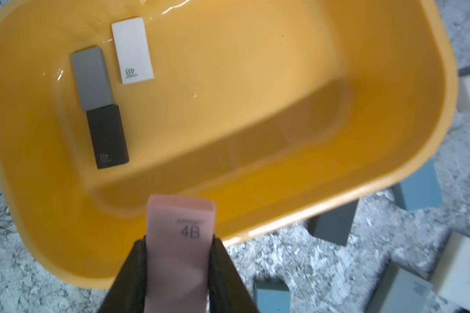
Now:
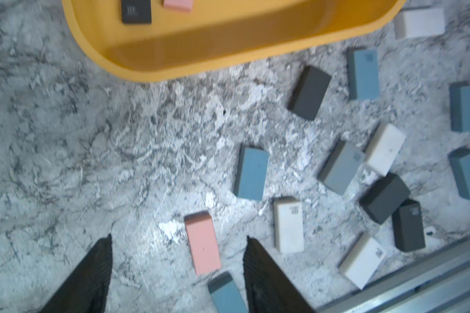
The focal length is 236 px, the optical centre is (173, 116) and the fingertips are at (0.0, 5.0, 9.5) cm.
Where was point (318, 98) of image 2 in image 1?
[347, 217]
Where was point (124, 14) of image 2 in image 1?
[98, 162]
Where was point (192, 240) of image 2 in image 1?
out of view
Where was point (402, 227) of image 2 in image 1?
out of view
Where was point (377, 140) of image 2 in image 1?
[449, 264]
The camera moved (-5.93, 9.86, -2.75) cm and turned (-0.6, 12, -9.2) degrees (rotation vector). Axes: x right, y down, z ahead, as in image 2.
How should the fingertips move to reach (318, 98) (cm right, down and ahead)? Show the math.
Same point in image 1: (347, 217)
Lens distortion: small
With the camera's turn undone = (347, 217) rotated by (0.6, -12, 9.2) degrees = (264, 223)
Parallax in y = 223 − 98 = 125 px
Pixels from centre = 223 − 116 = 107 px
Depth = (focal length × move down − pixels from centre × move ahead) ÷ parallax = (236 × 9.86 − 107 × (-2.75)) ÷ 125 = (2326.96 − (-294.25)) ÷ 125 = 2621.21 ÷ 125 = 21.0 cm
Right of the camera = (x − centre x) × depth ÷ focal length = (318 − 173) × 21.0 ÷ 236 = 12.9 cm
Down from the camera = (y − centre y) × depth ÷ focal length = (98 − 116) × 21.0 ÷ 236 = -1.6 cm
From the fingertips = (right, down, depth) − fingertips = (12.9, -1.6, 21.0) − (0.0, 5.0, 9.5) = (12.9, -6.6, 11.5) cm
Would the fingertips close on that exact spot? no
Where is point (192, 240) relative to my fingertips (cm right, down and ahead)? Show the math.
Same point in image 1: out of view, so can't triangulate
Depth ≈ 20.9 cm
Right of the camera ≈ 1.7 cm
Down from the camera ≈ 10.3 cm
From the fingertips = (right, down, depth) − fingertips = (1.7, 10.3, 20.9) − (0.0, 5.0, 9.5) = (1.7, 5.3, 11.4) cm
Would the fingertips close on that exact spot? no
